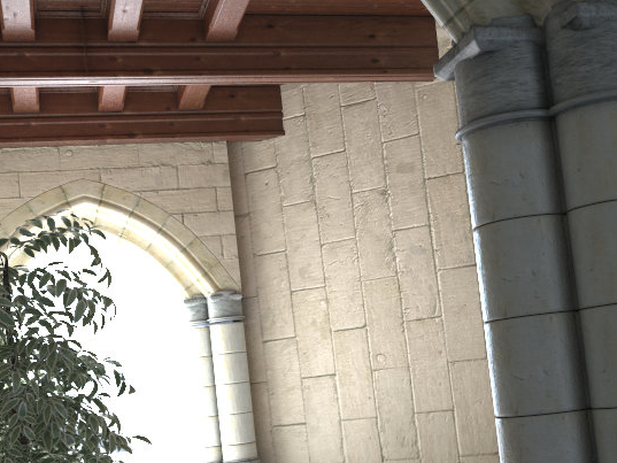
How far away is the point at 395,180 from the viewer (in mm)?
7565

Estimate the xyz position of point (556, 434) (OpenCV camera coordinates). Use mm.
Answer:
(570, 467, 2280)

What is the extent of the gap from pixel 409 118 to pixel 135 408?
3.87m

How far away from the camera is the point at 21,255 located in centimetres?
776

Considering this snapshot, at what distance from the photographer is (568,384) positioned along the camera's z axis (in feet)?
7.54

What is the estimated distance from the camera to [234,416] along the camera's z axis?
772cm

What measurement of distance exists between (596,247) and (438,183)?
5.14m

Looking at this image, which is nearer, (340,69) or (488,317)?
(488,317)

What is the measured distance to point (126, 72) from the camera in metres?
6.36

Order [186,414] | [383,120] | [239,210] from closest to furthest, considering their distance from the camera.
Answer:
[383,120] < [239,210] < [186,414]

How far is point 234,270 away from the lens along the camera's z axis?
26.1 ft

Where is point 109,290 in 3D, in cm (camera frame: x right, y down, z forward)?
(-182, 55, 956)

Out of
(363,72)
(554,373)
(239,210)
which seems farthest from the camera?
(239,210)

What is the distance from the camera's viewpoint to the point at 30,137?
7.65m

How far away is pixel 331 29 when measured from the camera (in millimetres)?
6721

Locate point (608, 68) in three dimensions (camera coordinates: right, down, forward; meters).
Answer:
(0.68, -0.37, 2.29)

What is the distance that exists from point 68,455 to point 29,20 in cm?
339

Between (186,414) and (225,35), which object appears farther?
(186,414)

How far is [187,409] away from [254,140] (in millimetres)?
2813

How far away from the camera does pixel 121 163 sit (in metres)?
7.90

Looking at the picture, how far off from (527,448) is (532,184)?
2.03 feet

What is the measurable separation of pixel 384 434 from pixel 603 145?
544cm
